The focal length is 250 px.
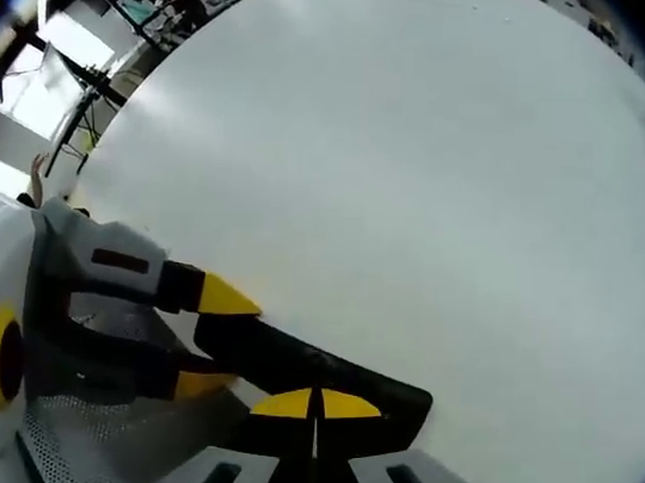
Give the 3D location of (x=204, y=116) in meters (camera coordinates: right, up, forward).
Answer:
(-0.133, 0.150, 0.245)

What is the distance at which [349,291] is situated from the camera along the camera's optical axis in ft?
0.464

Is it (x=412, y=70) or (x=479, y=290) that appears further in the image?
(x=412, y=70)

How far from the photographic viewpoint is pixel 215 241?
0.589 ft

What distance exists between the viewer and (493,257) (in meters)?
0.124

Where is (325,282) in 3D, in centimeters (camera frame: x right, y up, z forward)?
(0.2, -2.4, 14.7)

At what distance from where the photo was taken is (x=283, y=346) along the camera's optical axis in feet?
0.435

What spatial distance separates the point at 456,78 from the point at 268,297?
24.5cm

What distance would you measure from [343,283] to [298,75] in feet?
0.707

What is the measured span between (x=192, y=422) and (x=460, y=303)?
19.9cm

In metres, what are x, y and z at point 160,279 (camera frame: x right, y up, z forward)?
(-0.071, -0.015, 0.094)

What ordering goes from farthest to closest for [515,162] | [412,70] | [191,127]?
[191,127], [412,70], [515,162]

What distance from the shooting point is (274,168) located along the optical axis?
0.607ft

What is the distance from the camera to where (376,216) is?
0.495 ft

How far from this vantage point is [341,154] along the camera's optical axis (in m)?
0.172

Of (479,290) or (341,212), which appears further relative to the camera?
(341,212)

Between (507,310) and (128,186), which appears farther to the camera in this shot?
(128,186)

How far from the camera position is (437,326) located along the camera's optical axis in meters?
0.122

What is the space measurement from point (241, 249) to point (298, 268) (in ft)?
0.150

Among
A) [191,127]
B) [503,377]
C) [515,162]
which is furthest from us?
[191,127]

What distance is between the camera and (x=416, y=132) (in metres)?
0.162

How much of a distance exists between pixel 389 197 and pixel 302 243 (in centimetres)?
6.2

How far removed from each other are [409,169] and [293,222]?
84mm
